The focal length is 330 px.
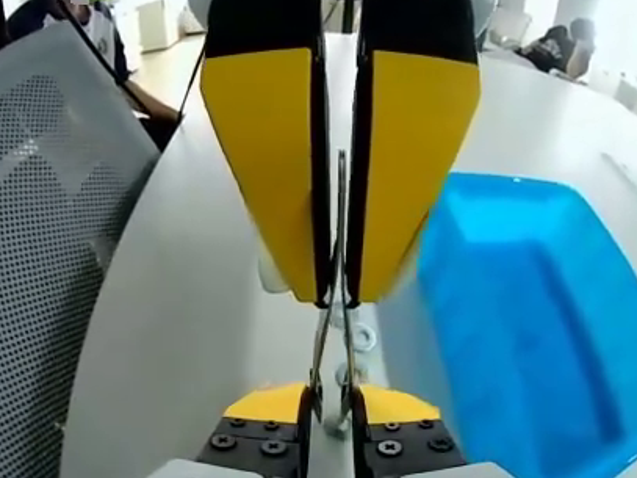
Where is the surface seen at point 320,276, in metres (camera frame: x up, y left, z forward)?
(-0.007, 0.000, 0.061)

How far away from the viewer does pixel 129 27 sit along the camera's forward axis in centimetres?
245.5

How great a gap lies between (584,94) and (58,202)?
104.6 centimetres

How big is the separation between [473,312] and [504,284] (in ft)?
0.26

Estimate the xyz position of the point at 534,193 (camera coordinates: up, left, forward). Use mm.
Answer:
(29, -135, 174)

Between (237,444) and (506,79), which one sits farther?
(506,79)

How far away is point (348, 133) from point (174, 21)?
13.853ft

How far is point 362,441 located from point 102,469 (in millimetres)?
124

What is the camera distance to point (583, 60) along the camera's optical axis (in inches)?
53.59

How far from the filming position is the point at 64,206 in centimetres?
17.8

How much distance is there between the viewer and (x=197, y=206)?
221 millimetres

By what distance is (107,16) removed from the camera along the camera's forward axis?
0.55 m

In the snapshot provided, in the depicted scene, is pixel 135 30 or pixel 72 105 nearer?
pixel 72 105

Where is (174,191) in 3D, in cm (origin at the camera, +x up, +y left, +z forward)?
(3.5, 10.9, 23.2)

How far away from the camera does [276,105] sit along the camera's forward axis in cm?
5.3

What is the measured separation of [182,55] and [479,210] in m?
3.67

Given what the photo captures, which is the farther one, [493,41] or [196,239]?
[493,41]

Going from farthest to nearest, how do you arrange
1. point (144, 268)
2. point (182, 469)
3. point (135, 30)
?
point (135, 30) → point (144, 268) → point (182, 469)

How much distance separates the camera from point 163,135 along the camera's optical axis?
2.440ft

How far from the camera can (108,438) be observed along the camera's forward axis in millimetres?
110

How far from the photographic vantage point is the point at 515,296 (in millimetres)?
173

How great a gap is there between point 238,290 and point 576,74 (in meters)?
2.37

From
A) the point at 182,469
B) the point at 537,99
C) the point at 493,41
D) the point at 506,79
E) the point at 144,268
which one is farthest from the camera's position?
the point at 493,41
